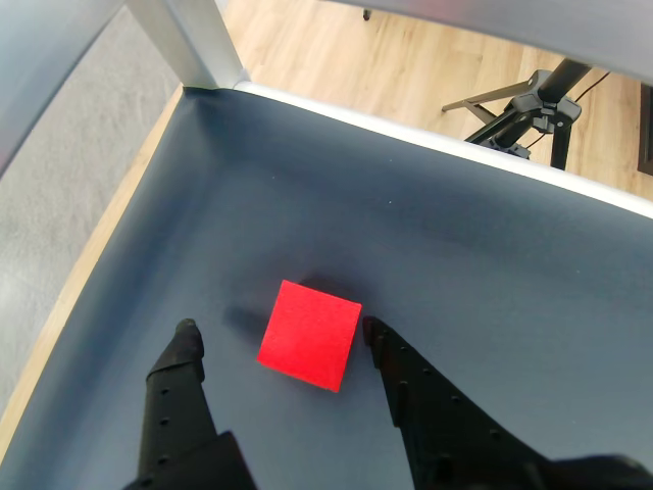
Prompt: distance camera the dark mat at (460, 245)
Use a full sentence.
Response: The dark mat at (460, 245) has a depth from the camera of 0.161 m.

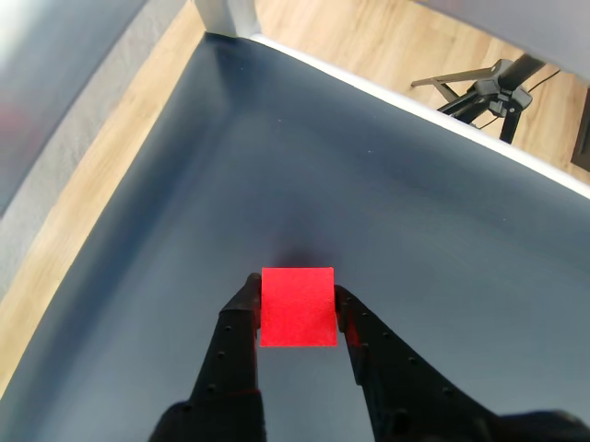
Prompt: distance camera the spot at (481, 309)
Use a full sentence.
Response: The spot at (481, 309) has a depth from the camera of 0.182 m.

